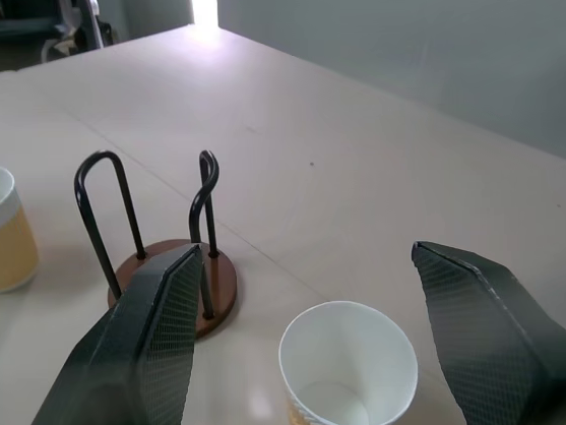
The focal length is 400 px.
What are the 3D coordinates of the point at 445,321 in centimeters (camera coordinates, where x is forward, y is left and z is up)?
(8.7, -3.5, -2.4)

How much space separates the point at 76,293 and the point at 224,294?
120 millimetres

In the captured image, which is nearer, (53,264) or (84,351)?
(84,351)

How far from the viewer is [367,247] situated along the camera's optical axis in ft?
1.224

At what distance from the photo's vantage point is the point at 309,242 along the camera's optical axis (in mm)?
374

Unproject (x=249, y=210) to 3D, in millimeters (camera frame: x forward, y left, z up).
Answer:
(402, 34, 1)

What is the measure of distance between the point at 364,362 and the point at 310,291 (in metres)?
0.095

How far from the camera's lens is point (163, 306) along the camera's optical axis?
0.070 meters

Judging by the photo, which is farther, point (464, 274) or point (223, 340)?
point (223, 340)

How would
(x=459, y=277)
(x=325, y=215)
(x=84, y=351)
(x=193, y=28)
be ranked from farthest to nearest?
(x=193, y=28)
(x=325, y=215)
(x=459, y=277)
(x=84, y=351)

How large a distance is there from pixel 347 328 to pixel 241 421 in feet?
0.302

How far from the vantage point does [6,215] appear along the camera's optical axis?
0.955 ft

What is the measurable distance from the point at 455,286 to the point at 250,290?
259mm

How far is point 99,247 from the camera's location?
25.4 centimetres

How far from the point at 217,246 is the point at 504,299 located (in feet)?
1.019

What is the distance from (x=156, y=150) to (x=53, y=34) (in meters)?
0.693

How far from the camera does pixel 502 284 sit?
74mm

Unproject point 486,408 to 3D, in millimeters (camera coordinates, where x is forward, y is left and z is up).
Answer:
(72, -37, -35)

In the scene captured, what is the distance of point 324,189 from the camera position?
1.420 feet

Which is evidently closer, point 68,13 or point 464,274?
point 464,274

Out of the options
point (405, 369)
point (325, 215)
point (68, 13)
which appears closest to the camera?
point (405, 369)

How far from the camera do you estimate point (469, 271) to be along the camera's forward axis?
0.079m

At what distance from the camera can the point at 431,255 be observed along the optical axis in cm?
9.4
